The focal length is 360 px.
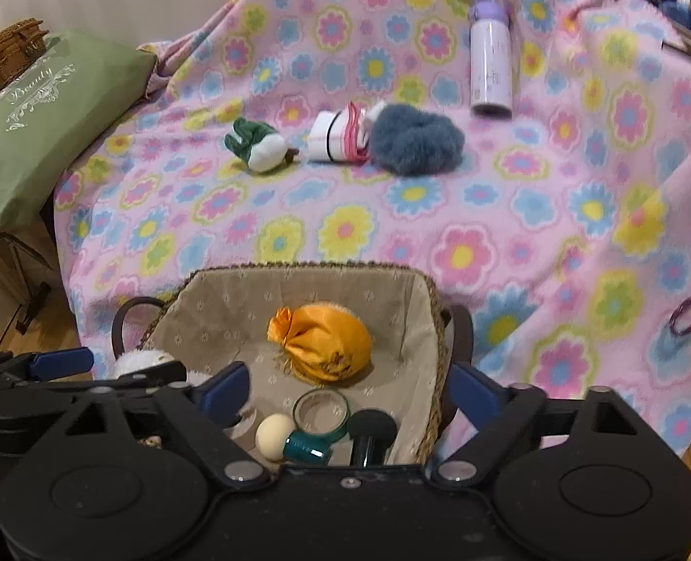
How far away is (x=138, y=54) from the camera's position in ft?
1.815

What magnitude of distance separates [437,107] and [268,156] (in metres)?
0.273

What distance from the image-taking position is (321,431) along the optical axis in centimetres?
28.6

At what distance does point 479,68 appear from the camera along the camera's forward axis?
1.439ft

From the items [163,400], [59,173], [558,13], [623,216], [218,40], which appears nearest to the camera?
[163,400]

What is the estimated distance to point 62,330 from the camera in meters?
1.173

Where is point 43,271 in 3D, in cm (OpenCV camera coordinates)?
(-143.2, -3.9, 128.8)

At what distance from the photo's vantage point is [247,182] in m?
0.449

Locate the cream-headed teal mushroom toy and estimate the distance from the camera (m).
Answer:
(290, 439), 0.262 m

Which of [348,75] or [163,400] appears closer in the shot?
[163,400]

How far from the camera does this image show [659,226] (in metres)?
0.191

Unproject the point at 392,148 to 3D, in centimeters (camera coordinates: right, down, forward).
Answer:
(5.1, -14.4, 37.7)

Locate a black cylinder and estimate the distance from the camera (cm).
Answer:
[371,432], 25.7 cm

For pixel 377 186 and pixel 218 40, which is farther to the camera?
pixel 218 40

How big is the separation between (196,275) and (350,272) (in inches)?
6.11

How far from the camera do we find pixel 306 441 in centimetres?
26.3

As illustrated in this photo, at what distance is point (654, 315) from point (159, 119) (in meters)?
0.763

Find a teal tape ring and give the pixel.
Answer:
[322, 412]

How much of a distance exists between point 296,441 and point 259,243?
0.193m

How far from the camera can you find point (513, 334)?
0.272 m
